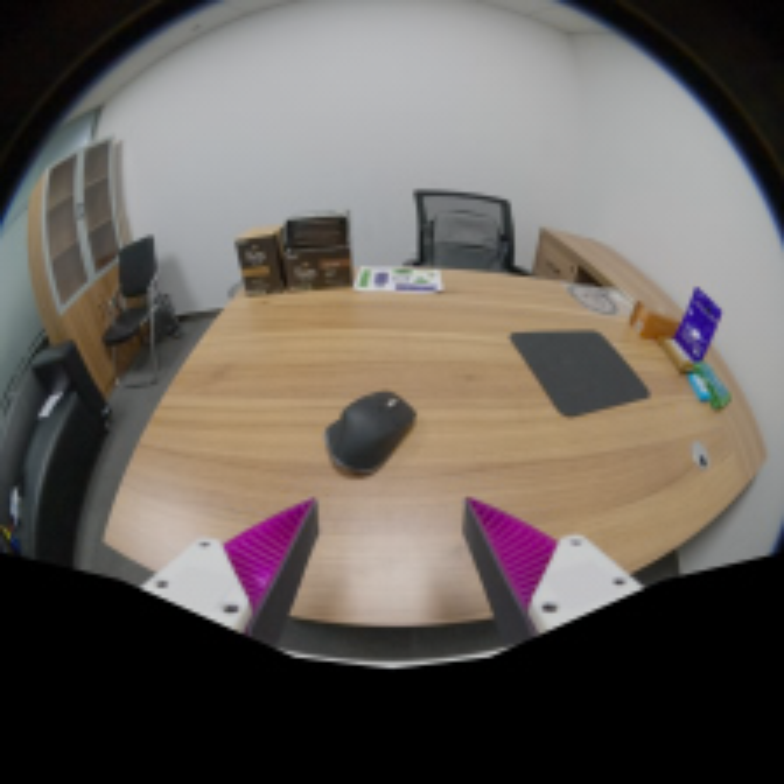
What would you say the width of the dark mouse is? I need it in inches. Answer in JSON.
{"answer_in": 2.8}

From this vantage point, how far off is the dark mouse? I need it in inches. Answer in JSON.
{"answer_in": 12.9}

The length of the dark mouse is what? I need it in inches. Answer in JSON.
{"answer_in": 4.2}

